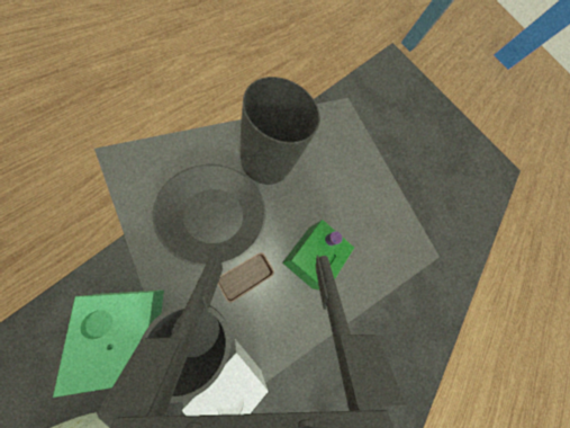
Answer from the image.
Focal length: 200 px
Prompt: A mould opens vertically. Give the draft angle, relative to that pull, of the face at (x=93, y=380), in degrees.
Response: Around 90°

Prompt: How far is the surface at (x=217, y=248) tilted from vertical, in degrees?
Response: Around 62°

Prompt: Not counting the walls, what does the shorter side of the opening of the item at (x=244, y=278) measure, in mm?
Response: Around 34 mm

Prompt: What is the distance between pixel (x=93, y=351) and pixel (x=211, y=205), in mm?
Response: Around 203 mm

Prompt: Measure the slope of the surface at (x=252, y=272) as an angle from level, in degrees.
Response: Around 0°

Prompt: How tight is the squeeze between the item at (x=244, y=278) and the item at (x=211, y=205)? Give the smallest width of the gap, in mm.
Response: Around 8 mm

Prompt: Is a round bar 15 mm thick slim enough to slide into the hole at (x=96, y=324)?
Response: Yes

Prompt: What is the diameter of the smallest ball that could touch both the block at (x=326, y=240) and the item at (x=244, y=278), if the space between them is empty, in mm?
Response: Around 22 mm

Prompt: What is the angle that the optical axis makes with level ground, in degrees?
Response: Around 68°

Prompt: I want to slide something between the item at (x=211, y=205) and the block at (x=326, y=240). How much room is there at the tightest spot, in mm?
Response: Around 52 mm

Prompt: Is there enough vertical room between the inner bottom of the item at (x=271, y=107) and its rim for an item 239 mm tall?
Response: No

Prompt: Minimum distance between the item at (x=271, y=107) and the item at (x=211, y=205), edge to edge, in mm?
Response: Around 9 mm

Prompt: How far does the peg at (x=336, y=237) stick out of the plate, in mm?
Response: Around 18 mm

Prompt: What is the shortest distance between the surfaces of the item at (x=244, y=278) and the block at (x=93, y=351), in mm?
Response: Around 68 mm

